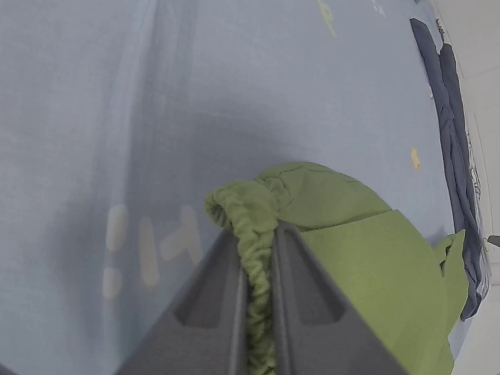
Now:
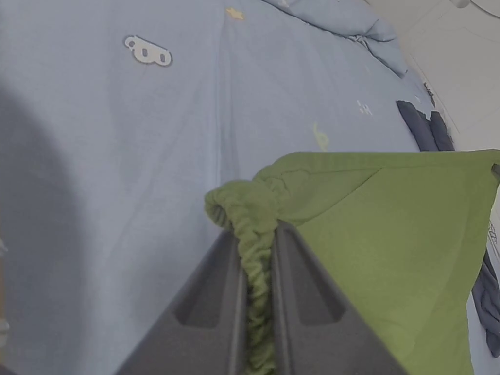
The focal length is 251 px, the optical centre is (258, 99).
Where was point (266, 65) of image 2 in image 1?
out of view
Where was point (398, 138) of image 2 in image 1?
[409, 55]
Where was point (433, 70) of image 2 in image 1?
[449, 8]
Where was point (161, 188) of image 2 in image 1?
out of view
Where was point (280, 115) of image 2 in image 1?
out of view
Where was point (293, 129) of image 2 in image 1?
out of view
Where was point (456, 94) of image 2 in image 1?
[467, 38]
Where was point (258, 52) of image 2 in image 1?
out of view
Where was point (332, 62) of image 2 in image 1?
out of view
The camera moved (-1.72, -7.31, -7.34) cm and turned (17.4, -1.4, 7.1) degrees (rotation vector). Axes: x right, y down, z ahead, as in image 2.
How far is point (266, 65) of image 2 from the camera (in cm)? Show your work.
Match in image 1: out of view, so can't triangulate
Depth ≈ 35.0 cm
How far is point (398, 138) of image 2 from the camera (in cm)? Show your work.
Match in image 1: (409, 55)
Lens distortion: too large to triangulate
Depth ≈ 49.8 cm
